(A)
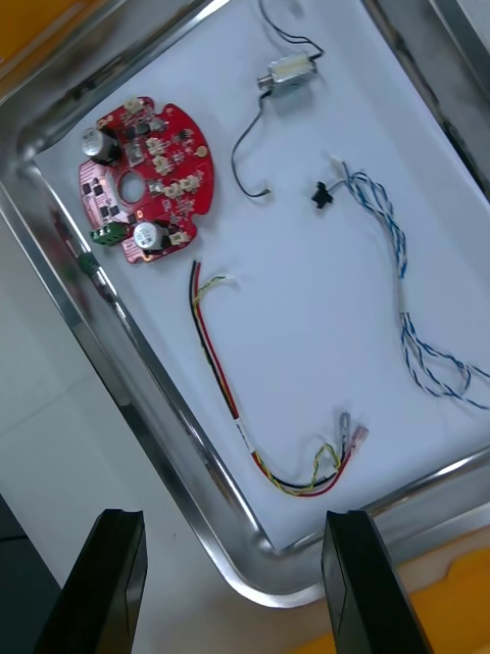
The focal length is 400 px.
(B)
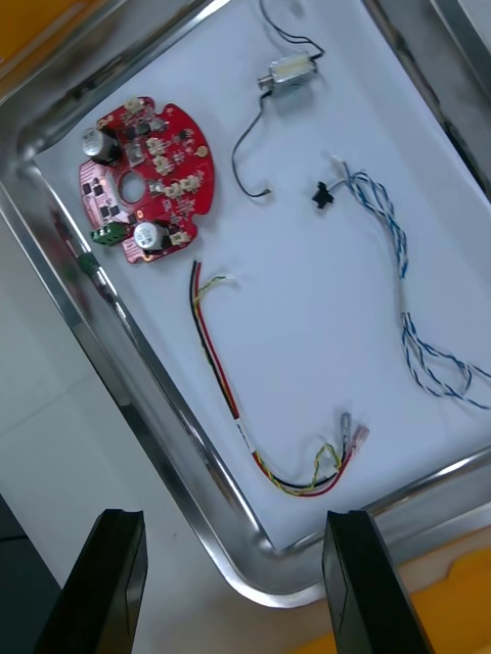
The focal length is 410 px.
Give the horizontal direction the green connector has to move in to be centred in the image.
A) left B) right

B

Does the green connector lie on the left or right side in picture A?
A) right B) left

B

